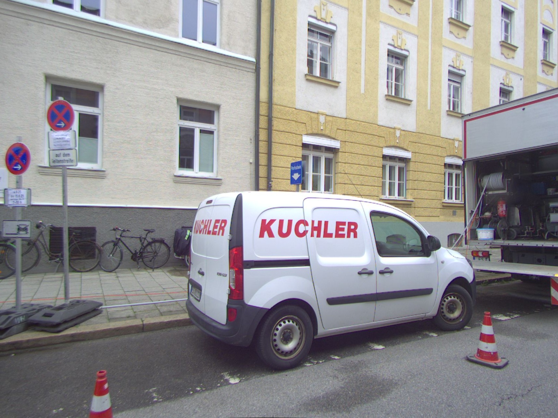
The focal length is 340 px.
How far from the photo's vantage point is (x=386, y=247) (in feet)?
13.5

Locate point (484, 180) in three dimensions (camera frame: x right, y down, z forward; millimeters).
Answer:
(4683, -613, 7995)

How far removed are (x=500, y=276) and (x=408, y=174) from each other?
18.6ft

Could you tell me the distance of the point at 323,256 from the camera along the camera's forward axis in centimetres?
370

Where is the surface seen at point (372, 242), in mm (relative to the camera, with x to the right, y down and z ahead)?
(1107, 378, 4091)

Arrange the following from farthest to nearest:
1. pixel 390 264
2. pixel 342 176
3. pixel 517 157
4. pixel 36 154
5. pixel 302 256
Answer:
pixel 342 176 → pixel 517 157 → pixel 36 154 → pixel 390 264 → pixel 302 256

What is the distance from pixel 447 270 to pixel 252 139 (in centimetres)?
694

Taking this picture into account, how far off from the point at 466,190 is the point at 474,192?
0.17 m

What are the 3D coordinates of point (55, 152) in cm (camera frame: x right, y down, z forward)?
(-297, -72, 449)

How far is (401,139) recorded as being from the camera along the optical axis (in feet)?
44.9

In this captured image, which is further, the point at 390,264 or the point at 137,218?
the point at 137,218

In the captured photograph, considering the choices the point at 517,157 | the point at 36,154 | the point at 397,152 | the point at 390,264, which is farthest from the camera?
the point at 397,152

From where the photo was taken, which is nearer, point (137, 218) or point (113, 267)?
point (113, 267)

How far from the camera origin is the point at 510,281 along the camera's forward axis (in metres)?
8.34

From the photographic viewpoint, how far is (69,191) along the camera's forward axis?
793 centimetres

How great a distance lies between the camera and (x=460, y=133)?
787 centimetres

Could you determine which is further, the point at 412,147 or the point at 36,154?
the point at 412,147

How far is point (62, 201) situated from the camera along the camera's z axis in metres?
7.81

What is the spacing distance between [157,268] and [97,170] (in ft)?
8.92

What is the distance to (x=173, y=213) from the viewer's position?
9.05 meters

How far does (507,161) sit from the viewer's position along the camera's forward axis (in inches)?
323

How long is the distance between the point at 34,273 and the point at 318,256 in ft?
21.9

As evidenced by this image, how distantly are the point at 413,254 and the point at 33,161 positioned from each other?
804cm
